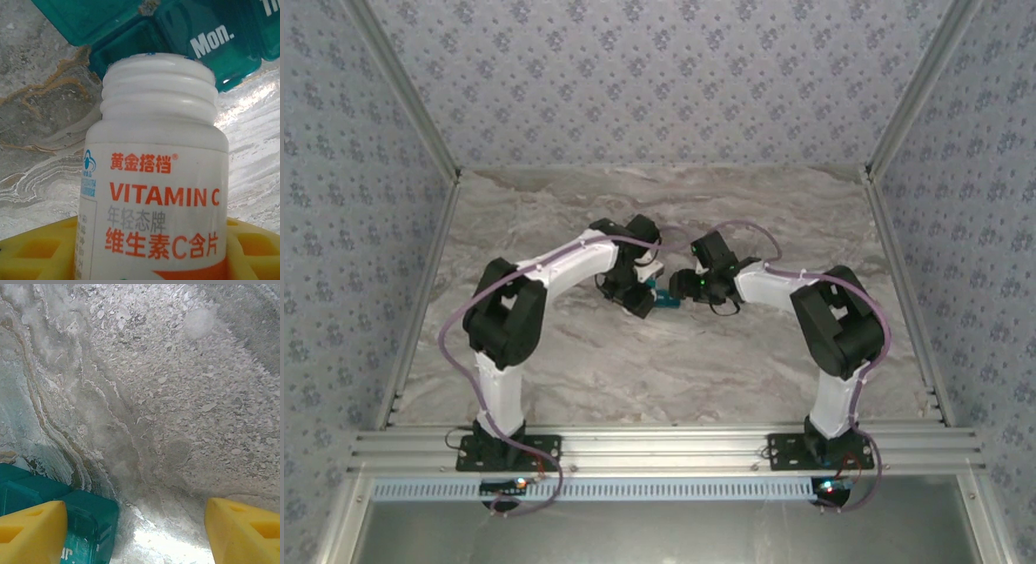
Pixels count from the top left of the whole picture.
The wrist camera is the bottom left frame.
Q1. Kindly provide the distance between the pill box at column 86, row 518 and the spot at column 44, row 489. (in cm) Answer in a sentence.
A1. The pill box at column 86, row 518 and the spot at column 44, row 489 sit about 3.0 centimetres from each other.

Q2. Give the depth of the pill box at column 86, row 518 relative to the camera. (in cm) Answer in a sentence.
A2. The z-distance from the camera to the pill box at column 86, row 518 is 9.3 centimetres.

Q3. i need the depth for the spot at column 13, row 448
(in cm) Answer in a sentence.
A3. From the lens, the spot at column 13, row 448 is about 13.8 centimetres away.

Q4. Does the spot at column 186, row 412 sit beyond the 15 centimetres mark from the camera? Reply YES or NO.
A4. NO

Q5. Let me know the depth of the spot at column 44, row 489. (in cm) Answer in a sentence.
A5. The spot at column 44, row 489 lies at roughly 10.9 centimetres from the camera.

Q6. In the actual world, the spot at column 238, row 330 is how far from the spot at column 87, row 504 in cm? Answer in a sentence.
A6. Measured point to point, the spot at column 238, row 330 and the spot at column 87, row 504 are 9.6 centimetres apart.

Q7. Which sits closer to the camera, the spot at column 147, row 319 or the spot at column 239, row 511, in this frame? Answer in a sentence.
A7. The nearer to the camera, of the spot at column 147, row 319 and the spot at column 239, row 511, is the spot at column 239, row 511.

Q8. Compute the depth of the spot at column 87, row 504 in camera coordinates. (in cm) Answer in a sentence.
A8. The depth of the spot at column 87, row 504 is 10.2 centimetres.

